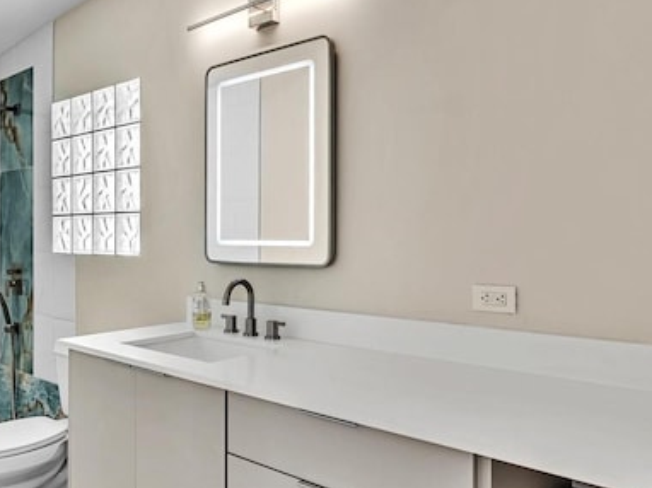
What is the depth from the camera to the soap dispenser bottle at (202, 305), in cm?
211.1
